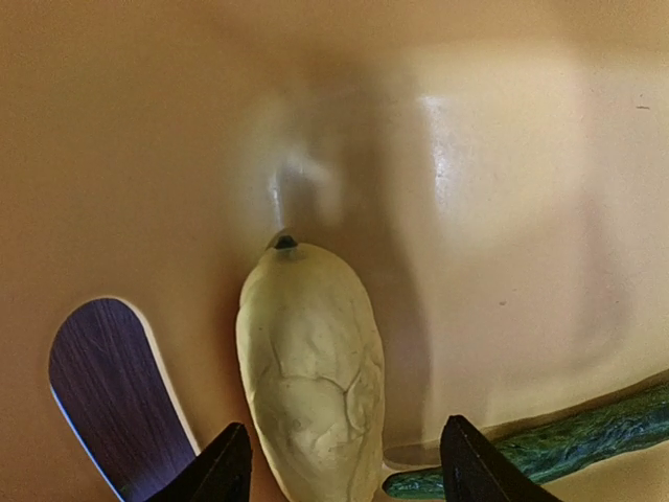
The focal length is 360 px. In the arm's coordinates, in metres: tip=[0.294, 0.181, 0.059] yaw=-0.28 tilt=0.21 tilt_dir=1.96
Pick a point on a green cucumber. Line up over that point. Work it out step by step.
Green cucumber: pixel (554, 450)
Spot straight below the gripper: (346, 432)
Offset right in the picture ≈ 0.085 m
Offset up in the picture ≈ -0.036 m
Picture right, in the arm's axes = (cos(yaw), sin(yaw)) = (cos(-0.28), sin(-0.28)) = (0.961, -0.276)
Picture up, in the arm's axes = (-sin(yaw), cos(yaw)) = (0.276, 0.961)
Move = offset right · picture right + offset up · picture up = 0.085 · (0.961, -0.276) + (-0.036) · (0.276, 0.961) = (0.072, -0.058) m
Target = tip + move = (0.294, 0.181) + (0.072, -0.058) = (0.366, 0.123) m
Length of the move = √(0.072² + (-0.058)²) = 0.092 m
Lined up before moving (within 0.02 m)? 0.092 ≥ 0.02, so no
